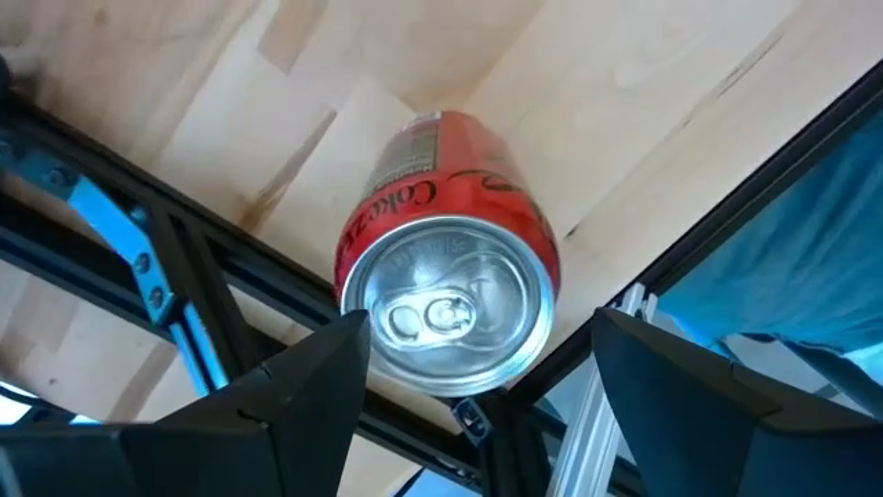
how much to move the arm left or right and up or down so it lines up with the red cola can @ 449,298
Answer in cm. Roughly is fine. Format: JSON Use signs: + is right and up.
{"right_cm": -1, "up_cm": 1}
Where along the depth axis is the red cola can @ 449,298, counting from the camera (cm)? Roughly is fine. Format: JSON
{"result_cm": 11}
